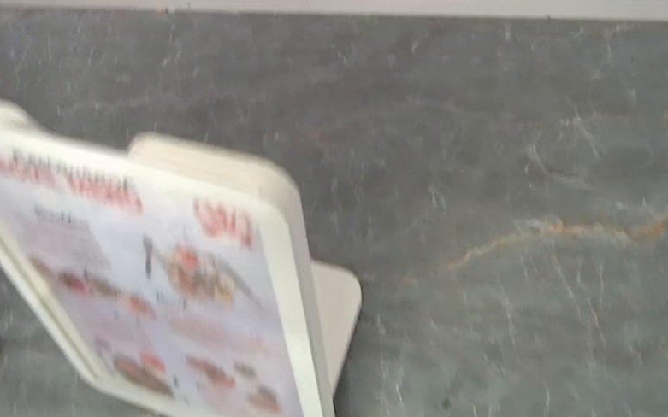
[request] Range to the spot at pixel x=322, y=42, in m?
[reply] around 0.458 meters
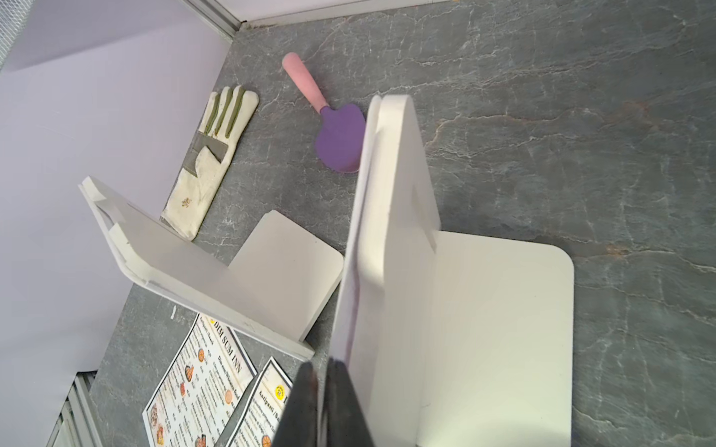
[request] Range to the spot at pixel x=52, y=320, in m?
[reply] around 0.552 meters
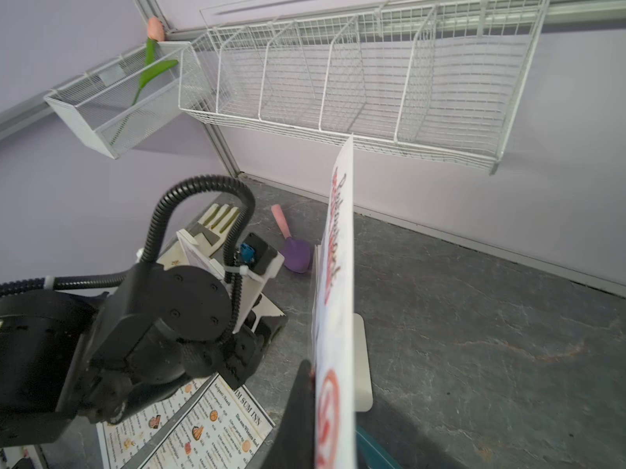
[request] Range to the spot at pixel x=556, y=343, in m?
[reply] around 0.418 meters
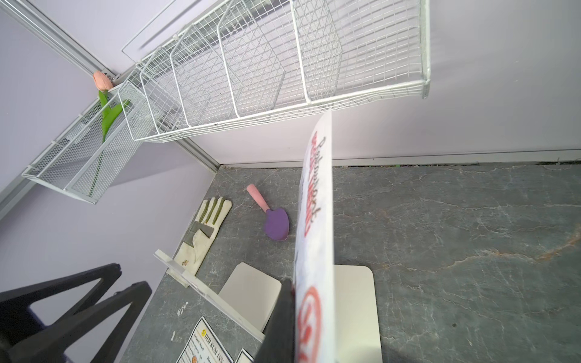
[request] Range to the spot at pixel x=354, y=47, in m?
[reply] around 0.318 meters
